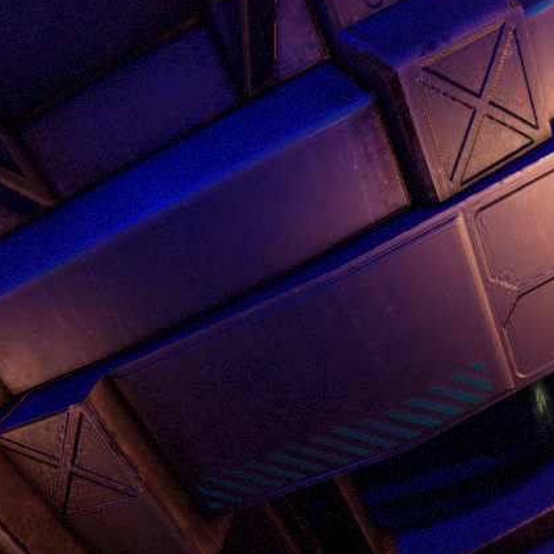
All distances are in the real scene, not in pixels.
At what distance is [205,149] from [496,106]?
2.73 feet

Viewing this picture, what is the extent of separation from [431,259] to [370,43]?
1.99ft

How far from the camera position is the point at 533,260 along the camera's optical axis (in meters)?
1.29

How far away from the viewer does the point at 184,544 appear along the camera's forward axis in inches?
48.5

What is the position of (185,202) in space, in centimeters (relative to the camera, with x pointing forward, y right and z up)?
(120, -26, 20)

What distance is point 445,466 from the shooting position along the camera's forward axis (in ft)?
7.76

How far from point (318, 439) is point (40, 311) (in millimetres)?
964

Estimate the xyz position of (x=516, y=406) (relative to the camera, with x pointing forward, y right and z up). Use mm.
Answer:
(2384, 1316, -730)

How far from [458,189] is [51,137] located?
1215mm

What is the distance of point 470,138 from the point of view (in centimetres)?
127

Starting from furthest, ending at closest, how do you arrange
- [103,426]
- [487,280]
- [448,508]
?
[448,508] → [487,280] → [103,426]

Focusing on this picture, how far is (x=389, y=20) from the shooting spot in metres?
1.28

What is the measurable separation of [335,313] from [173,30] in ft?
3.01

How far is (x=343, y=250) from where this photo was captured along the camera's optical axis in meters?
1.27

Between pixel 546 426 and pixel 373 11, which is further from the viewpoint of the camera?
pixel 546 426

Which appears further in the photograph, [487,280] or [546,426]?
[546,426]

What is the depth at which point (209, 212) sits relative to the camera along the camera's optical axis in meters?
1.22

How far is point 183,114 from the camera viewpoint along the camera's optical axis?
131cm

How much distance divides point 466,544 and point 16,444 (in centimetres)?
236

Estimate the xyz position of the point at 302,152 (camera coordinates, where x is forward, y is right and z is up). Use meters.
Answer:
(1.24, 0.07, 0.34)

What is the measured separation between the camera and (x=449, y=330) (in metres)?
1.27

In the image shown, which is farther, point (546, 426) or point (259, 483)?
point (546, 426)

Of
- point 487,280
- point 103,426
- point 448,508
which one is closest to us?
point 103,426
